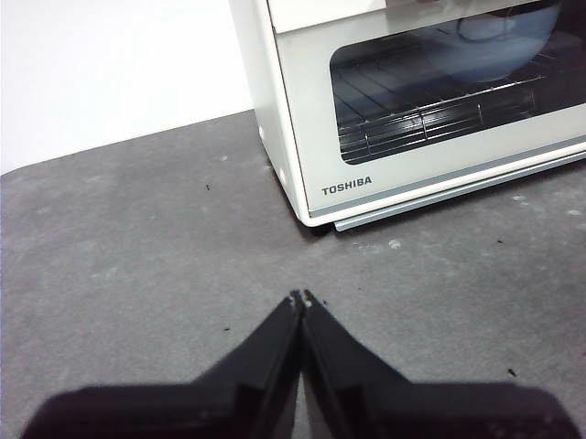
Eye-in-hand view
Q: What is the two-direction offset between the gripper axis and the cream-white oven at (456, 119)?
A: right by 12.2 centimetres and up by 3.0 centimetres
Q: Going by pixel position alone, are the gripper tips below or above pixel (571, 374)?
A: above
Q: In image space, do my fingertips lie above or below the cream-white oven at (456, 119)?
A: below
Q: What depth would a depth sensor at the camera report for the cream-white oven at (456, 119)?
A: 32.9 centimetres
